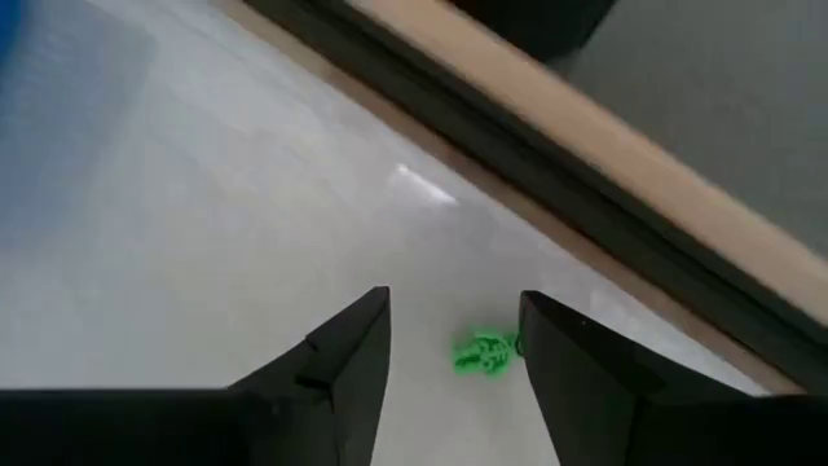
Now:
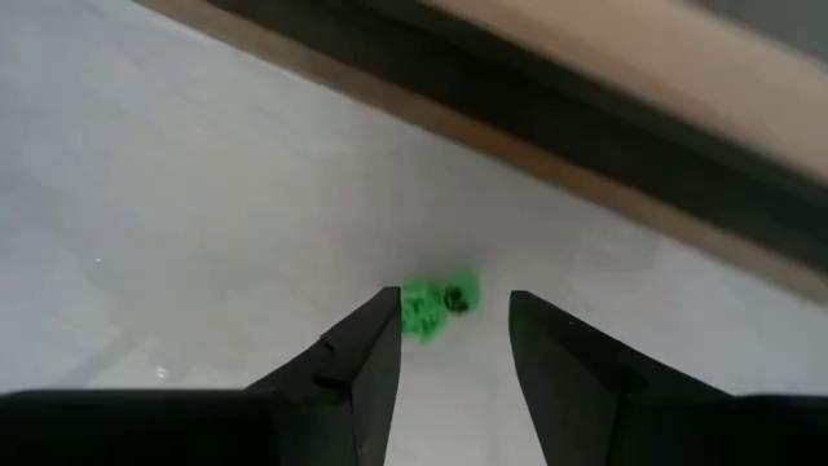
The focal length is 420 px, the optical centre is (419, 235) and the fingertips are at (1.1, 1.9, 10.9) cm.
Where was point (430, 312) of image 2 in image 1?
[500, 352]
